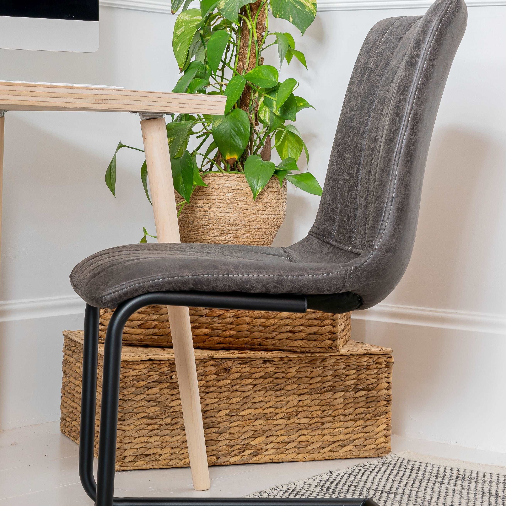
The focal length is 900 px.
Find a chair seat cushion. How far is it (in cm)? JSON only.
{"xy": [204, 271], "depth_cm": 128.3}
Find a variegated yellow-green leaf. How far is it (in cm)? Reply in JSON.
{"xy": [185, 34], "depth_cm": 205.6}
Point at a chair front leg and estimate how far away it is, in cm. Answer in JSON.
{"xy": [88, 401], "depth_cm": 146.2}
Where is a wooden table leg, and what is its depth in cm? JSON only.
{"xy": [176, 312], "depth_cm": 164.7}
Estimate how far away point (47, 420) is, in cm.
213.5
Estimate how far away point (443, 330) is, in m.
2.12
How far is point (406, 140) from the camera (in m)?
1.30
